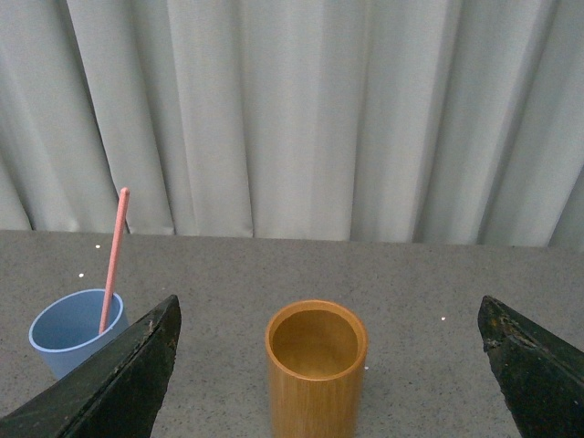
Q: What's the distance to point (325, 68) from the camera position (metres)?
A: 0.492m
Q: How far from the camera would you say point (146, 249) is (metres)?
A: 0.610m
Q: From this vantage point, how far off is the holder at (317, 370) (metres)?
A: 0.347m
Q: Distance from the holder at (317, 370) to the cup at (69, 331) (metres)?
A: 0.255m
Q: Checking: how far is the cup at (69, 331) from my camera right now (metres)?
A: 0.370m
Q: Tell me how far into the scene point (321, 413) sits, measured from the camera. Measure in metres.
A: 0.279m
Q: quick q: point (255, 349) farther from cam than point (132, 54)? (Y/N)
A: N
